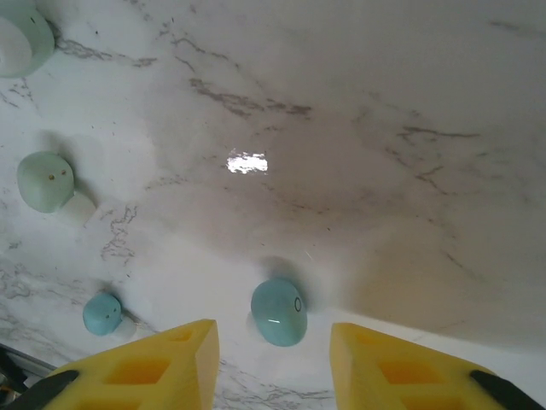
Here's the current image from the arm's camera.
In camera coordinates, the pale mint bud at (45, 181) has a depth of 105 mm.
In camera coordinates, the teal earbud at (279, 310) has a depth of 96 mm.
In camera coordinates, the point at (285, 192) has a depth of 85 mm.
In camera coordinates, the marble worktop at (384, 128) has a depth of 67 mm.
